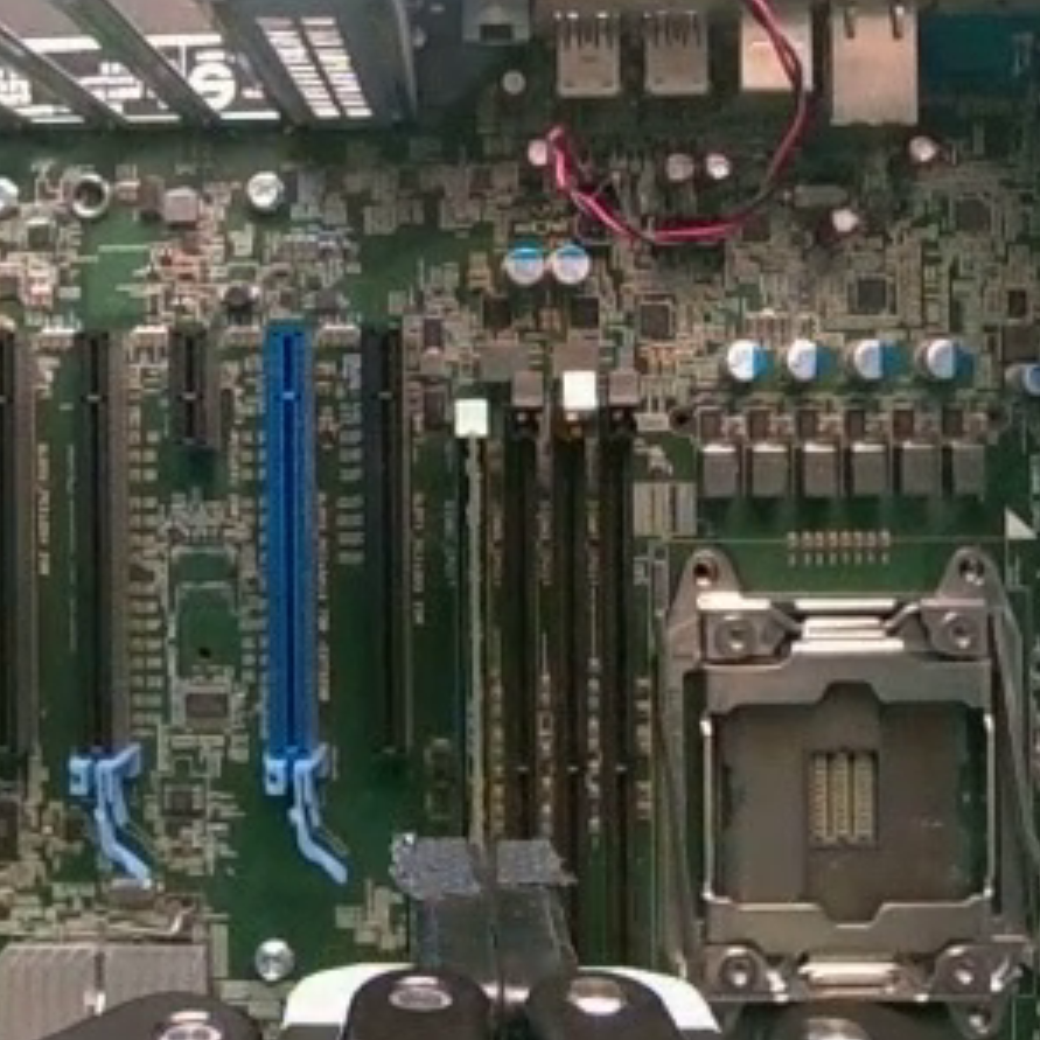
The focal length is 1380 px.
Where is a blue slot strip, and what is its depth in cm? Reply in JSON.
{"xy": [295, 768], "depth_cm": 28.9}
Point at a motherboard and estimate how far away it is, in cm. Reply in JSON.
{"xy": [271, 509], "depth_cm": 29.4}
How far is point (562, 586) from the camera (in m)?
0.297
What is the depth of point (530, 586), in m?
0.298
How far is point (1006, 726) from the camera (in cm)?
29.1
